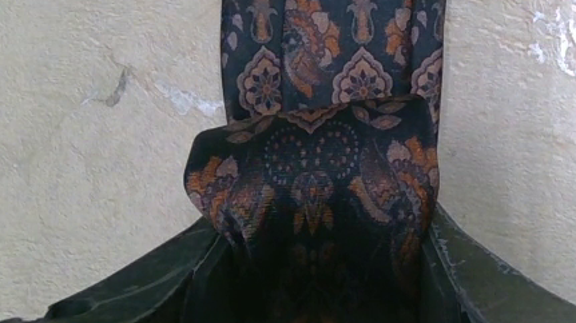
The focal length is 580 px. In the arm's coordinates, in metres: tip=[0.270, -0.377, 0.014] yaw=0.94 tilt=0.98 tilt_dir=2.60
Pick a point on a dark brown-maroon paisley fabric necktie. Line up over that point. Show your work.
Dark brown-maroon paisley fabric necktie: pixel (309, 176)
Going straight down, the gripper lands at: (337, 194)
Gap right in the image ≈ 0.001 m
Gap up in the image ≈ 0.004 m
Image right, in the arm's axes = (cos(yaw), sin(yaw)) = (cos(0.94), sin(0.94)) = (0.590, 0.808)
Image up, in the arm's axes = (-sin(yaw), cos(yaw)) = (-0.808, 0.590)
Move = gap right × image right + gap up × image up = 0.001 × (0.590, 0.808) + 0.004 × (-0.808, 0.590) = (-0.003, 0.003) m
Target = tip + move = (0.270, -0.377) + (-0.003, 0.003) = (0.267, -0.374) m
Length of the move = √((-0.003)² + 0.003²) = 0.004 m
Lined up to begin with (within 0.02 m)? 0.004 < 0.02, so yes
